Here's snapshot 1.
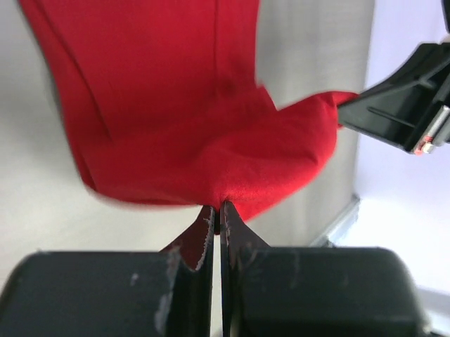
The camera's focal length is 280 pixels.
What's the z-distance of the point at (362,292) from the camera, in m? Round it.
0.03 m
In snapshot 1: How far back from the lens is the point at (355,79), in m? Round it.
0.59 m
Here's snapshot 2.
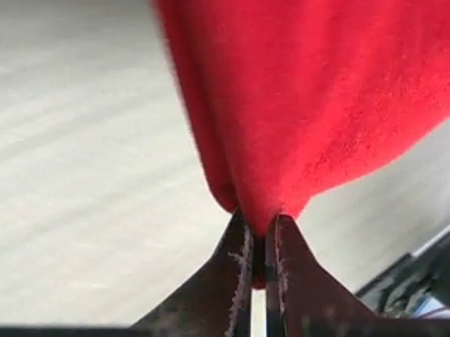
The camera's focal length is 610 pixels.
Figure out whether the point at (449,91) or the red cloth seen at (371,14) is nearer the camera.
the red cloth seen at (371,14)
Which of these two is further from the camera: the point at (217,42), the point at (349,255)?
the point at (349,255)
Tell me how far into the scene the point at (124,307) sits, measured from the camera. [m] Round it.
0.29 m
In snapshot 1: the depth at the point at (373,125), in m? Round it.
0.27 m
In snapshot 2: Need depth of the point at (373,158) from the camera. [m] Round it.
0.19 m
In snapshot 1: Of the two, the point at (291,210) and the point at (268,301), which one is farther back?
the point at (291,210)
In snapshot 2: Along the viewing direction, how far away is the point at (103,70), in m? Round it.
0.20 m
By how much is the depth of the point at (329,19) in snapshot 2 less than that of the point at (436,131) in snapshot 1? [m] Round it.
0.08 m
